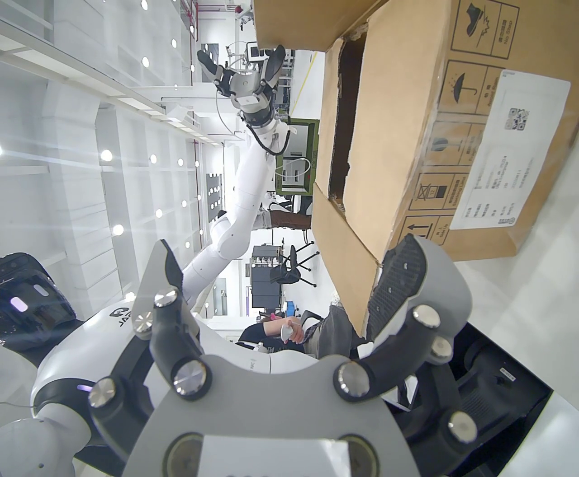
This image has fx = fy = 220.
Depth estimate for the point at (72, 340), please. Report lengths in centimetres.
38 centimetres
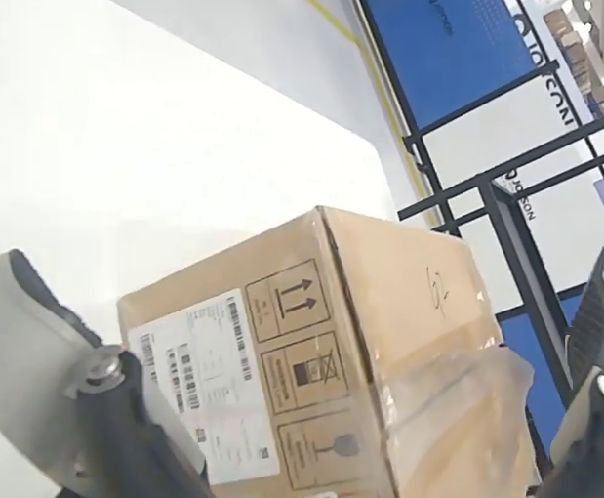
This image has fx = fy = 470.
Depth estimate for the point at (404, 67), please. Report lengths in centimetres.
338 centimetres
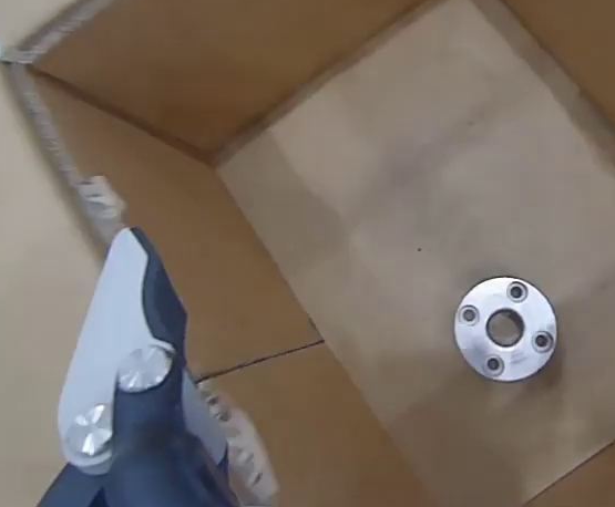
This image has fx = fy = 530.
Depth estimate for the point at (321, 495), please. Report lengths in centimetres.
22 centimetres
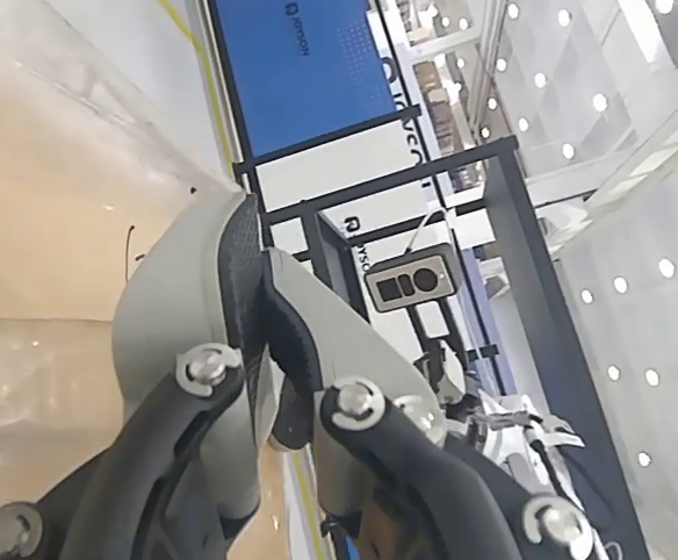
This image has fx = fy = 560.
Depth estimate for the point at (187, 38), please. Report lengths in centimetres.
308 centimetres
